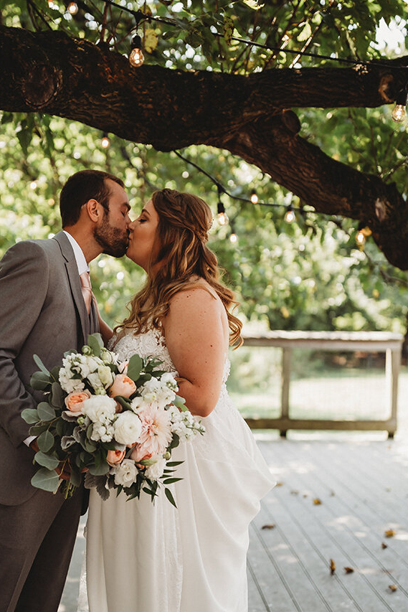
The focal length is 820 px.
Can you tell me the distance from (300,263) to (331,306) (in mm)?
17572

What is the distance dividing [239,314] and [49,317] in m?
9.10

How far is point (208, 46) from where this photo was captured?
414 centimetres

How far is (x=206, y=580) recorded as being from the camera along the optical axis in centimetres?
296

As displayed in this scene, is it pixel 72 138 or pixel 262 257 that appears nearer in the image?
pixel 72 138

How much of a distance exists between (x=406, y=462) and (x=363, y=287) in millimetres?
2204

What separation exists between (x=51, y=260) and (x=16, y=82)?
935 mm

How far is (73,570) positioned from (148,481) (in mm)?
3029

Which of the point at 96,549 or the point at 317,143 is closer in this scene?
the point at 96,549

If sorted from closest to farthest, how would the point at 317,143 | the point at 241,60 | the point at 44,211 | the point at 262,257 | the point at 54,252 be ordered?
the point at 54,252
the point at 241,60
the point at 317,143
the point at 44,211
the point at 262,257

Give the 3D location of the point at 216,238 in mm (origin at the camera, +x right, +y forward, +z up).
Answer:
(156, 11118, 890)

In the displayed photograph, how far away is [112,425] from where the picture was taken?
2398mm

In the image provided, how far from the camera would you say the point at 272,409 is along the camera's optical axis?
10443 millimetres

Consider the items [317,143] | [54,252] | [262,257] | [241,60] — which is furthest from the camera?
[262,257]

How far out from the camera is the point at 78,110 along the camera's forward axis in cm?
365

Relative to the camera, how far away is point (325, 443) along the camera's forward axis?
33.1ft

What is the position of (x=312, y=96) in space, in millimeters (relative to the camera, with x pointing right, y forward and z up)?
(503, 3988, 975)

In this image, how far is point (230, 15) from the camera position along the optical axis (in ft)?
15.1

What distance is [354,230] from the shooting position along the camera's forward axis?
22.0 ft

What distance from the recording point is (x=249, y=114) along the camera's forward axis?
13.0ft

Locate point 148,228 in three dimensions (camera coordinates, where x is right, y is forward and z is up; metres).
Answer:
(-0.22, 3.19, 0.30)

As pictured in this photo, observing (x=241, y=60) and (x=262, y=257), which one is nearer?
(x=241, y=60)

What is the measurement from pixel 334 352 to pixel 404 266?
5564mm
